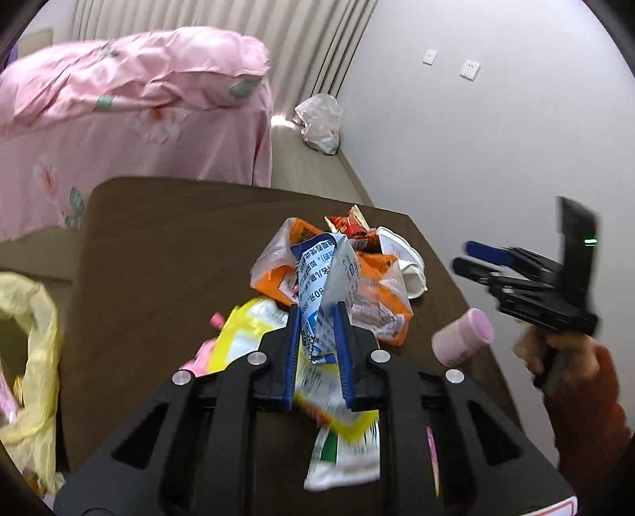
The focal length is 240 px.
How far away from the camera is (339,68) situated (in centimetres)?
162.0

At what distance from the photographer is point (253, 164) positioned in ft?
1.401

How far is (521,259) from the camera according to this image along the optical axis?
196mm

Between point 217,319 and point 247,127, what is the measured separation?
321mm

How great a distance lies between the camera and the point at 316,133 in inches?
61.73

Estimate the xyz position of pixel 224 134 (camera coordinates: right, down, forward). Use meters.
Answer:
(-0.146, -0.191, 0.339)

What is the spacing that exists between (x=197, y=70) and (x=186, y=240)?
0.802 feet

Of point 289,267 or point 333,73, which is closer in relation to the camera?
point 289,267

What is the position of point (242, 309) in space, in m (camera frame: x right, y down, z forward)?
(-0.050, 0.039, 0.161)

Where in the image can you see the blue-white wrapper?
[324,278]

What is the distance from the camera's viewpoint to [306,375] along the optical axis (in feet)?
0.436

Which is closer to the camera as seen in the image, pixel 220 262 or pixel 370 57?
pixel 220 262

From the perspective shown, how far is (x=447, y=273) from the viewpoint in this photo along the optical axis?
0.399 meters

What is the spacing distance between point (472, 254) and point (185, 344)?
300 mm

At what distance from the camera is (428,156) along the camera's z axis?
916 mm

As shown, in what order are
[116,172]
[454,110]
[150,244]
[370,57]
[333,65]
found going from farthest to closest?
[333,65] → [370,57] → [454,110] → [116,172] → [150,244]

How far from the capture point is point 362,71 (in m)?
1.415

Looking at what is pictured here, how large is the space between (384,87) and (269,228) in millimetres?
1407
